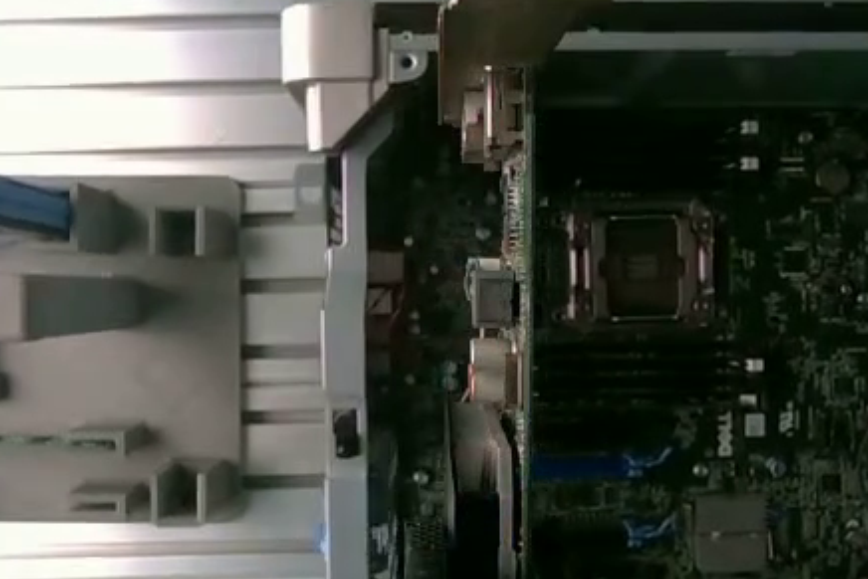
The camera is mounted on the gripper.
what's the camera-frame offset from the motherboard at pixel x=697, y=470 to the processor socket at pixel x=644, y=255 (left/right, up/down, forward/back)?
left: 3.3 cm; up: 12.6 cm; back: 0.5 cm
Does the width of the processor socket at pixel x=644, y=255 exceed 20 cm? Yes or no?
no
